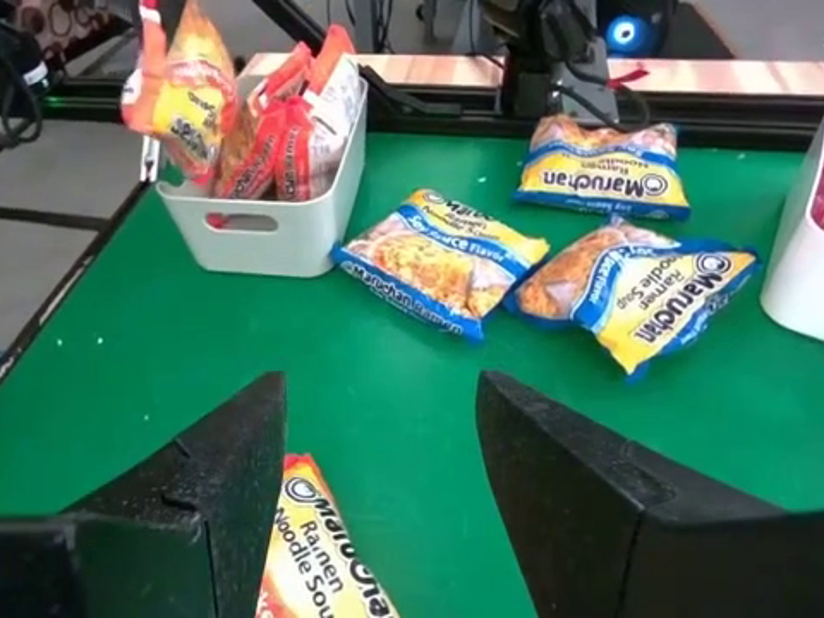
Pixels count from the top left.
**Give the sideways, vertical and forward/back distances from the fingertips to the orange-and-yellow packet at pixel column 320, row 582.
A. right 2 centimeters; down 15 centimeters; forward 10 centimeters
B. left 2 centimeters; down 15 centimeters; forward 10 centimeters
C. right 2 centimeters; up 15 centimeters; forward 10 centimeters
D. left 2 centimeters; up 15 centimeters; forward 10 centimeters**
B.

